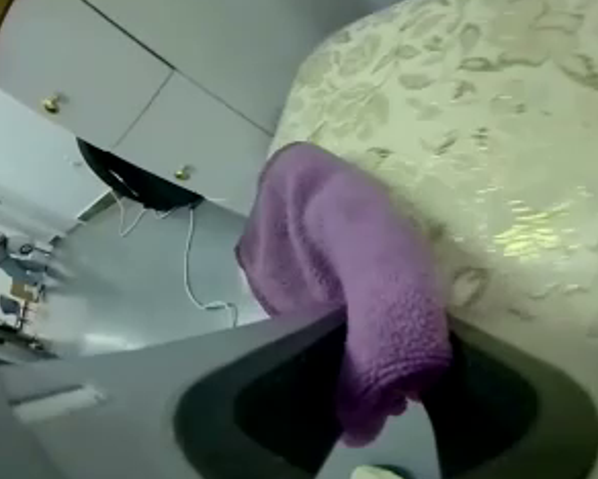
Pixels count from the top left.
Between point (502, 160) and point (259, 56), the nearer to the camera turns out to be point (502, 160).
The cloth at pixel (338, 246) has a depth from the camera of 4.5 inches.
Taking depth into account, point (164, 191) and the cloth at pixel (338, 246) are 51.4 inches apart.
Measured from the camera, point (242, 86) is 17.8 inches away.
Point (570, 70) is at a depth of 3.5 inches.
The 3D distance between point (259, 56) and point (357, 37) comes to 12.2 inches.
Looking through the camera, point (357, 37) is about 8.2 inches away.
The z-distance from the camera to point (596, 107) is 3.1 inches.
